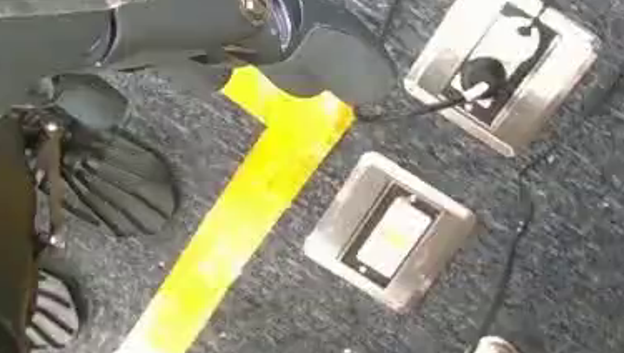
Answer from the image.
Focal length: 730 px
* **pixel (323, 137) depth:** 628 millimetres
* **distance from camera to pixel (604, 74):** 586 millimetres
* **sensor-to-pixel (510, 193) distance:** 612 millimetres
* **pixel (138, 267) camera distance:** 675 millimetres
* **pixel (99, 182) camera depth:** 653 millimetres
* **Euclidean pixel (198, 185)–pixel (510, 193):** 263 millimetres
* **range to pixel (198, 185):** 651 millimetres
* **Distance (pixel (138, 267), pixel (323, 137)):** 216 millimetres
